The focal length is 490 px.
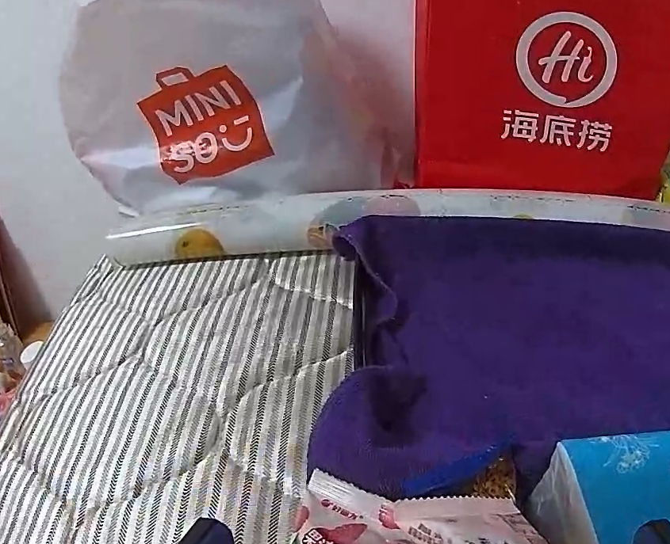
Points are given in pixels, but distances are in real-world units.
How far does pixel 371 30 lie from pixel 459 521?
450 mm

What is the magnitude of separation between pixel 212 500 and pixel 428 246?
0.722ft

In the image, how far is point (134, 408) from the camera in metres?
0.27

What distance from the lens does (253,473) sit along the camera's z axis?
0.22 metres

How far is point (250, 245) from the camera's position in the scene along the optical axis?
1.224 ft

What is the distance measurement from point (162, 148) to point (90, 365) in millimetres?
172

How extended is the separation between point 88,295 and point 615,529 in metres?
0.40

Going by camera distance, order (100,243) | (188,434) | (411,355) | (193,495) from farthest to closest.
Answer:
(100,243) > (411,355) > (188,434) > (193,495)

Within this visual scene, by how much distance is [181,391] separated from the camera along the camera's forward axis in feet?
0.91

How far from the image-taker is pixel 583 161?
376 millimetres

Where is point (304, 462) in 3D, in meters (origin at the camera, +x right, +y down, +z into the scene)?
(-0.017, 0.091, 0.225)

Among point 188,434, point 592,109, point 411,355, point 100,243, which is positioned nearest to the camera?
point 188,434

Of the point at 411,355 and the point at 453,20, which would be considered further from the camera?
the point at 453,20

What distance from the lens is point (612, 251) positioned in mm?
336

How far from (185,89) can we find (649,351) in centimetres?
37.0

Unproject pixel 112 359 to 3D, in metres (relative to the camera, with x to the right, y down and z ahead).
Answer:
(-0.154, 0.051, 0.304)

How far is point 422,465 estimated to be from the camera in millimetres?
170

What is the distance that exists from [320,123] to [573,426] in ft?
0.90

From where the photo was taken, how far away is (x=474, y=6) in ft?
1.06

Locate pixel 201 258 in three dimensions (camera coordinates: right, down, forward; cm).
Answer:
(-11.0, -1.5, 39.3)

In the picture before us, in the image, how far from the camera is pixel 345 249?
0.35 metres

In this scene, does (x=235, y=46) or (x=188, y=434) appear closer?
(x=188, y=434)

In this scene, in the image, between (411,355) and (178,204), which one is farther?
(178,204)
